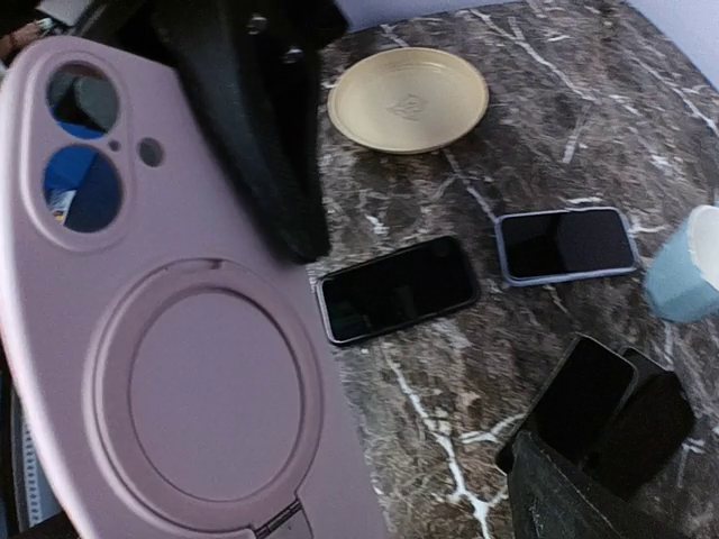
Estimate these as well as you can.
Which side of the light blue cup would I tap, left or right as seen in the image, to move it farther from the pink-edged phone seen at (175, 376)?
a) left
b) right
a) left
From the camera's own point of view, is the pink-edged phone seen at (175, 376) toward its left or right?
a) right
b) left
b) left
Cutting a strip off one side of this photo to lose the dark phone seen at (422, 281) but keep the light blue cup, which side should I cut, left or right?
a) left
b) right
a) left
A rangefinder aimed at the light blue cup accidentally measured the dark phone seen at (422, 281) instead. Is the resulting reading for the light blue cup too low or too high?
a) too high
b) too low
a) too high
To set a cup down as far from the bluish case seen at (545, 280) as possible, which side of the image should it go on, left or right?
a) right
b) left
b) left
If you set aside whichever of the dark phone seen at (422, 281) and the light blue cup is farther from the camera, is the light blue cup what remains?
a) yes
b) no
a) yes
